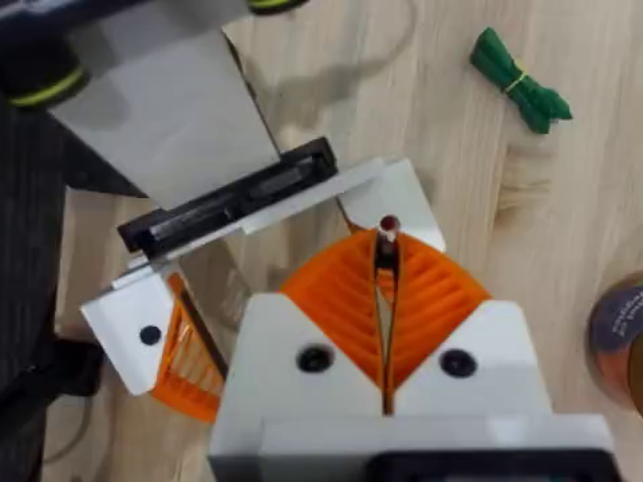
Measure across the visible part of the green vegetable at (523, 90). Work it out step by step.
Actual span ≈ 9.4 cm
Endpoints: (476, 43), (554, 121)
Span in pixels = √((554 − 476)² + (121 − 43)²) = 110 px
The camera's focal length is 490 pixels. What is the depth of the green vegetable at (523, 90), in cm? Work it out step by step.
Depth = focal length × actual span / span in pixels = 490 × 9.4 / 110 = 41.9 cm
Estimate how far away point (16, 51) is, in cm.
10.5
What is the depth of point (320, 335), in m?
0.147
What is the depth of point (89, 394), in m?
0.409
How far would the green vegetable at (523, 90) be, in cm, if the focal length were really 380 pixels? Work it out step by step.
Depth = focal length × actual span / span in pixels = 380 × 9.4 / 110 = 32.5 cm
